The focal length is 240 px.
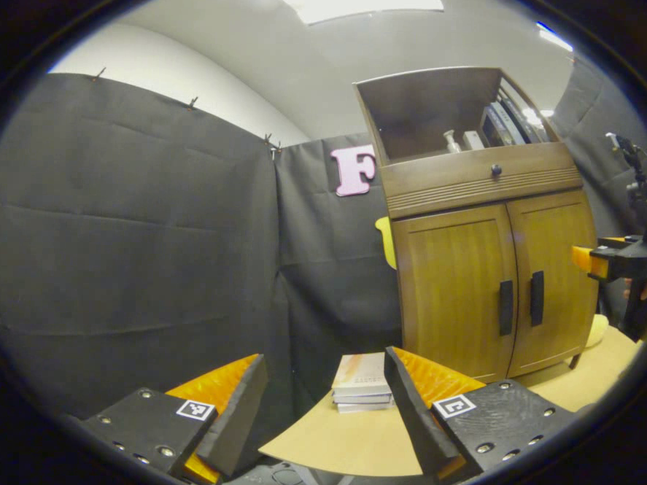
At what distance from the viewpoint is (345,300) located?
1.164m

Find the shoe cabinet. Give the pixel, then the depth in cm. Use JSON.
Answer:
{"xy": [483, 265], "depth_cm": 46.0}

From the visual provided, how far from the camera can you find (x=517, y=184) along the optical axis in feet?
1.366

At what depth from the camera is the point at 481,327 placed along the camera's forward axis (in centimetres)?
44.4

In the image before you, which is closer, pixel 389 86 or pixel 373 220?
pixel 389 86

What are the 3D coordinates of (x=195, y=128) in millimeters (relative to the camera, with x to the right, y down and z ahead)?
(-612, -617, 872)

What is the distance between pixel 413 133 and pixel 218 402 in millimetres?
1168

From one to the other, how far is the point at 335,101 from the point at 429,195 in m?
2.655

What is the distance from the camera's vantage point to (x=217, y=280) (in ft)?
2.766

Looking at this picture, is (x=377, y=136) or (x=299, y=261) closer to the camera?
(x=377, y=136)

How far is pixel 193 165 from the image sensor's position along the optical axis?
2.785 ft

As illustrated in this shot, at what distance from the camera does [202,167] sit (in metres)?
0.897

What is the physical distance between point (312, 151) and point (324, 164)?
153 millimetres

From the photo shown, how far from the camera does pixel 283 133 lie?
95.63 inches

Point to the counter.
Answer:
(338,440)

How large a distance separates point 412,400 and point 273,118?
2891 mm

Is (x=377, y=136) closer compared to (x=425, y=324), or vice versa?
(x=425, y=324)

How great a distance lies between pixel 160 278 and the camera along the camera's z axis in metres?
0.630

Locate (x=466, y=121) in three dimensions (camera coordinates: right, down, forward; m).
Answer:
(0.652, -0.620, 0.777)
